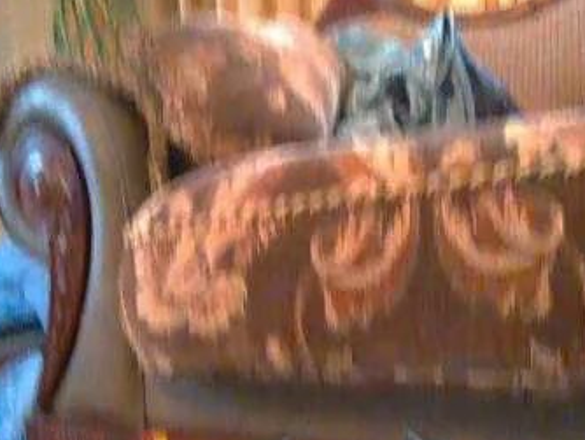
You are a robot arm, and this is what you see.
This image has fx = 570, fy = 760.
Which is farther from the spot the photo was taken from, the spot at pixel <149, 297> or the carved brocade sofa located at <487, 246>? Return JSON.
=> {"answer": "spot at pixel <149, 297>"}
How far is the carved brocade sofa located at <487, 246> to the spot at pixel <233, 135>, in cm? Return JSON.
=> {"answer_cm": 44.5}
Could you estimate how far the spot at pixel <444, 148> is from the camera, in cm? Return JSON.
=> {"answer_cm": 65.4}
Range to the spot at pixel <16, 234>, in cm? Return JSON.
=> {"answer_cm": 100.1}
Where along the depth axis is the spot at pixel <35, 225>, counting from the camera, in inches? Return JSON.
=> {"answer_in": 38.6}
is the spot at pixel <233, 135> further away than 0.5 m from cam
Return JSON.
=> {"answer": true}
